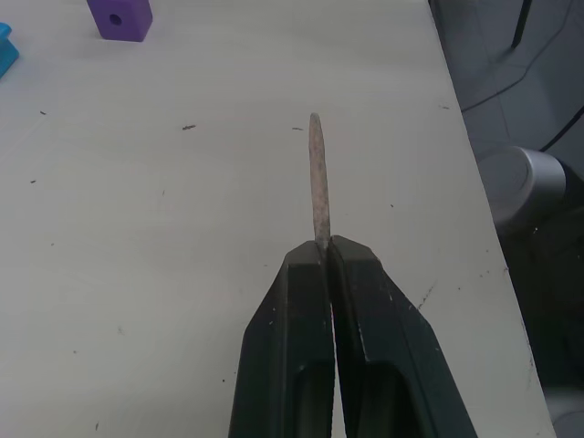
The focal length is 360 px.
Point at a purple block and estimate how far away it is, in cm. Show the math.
Pixel: (124, 20)
Endpoints: (95, 20), (151, 20)
Size in pixels = 151 − 95 = 56 px
True size ≈ 3.6 cm
Distance from the camera = focal length × true size ÷ size in pixels = 360 × 3.6 ÷ 56 = 23.1 cm
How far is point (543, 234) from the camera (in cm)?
33.0
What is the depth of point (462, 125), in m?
0.218
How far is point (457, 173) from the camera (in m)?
0.197
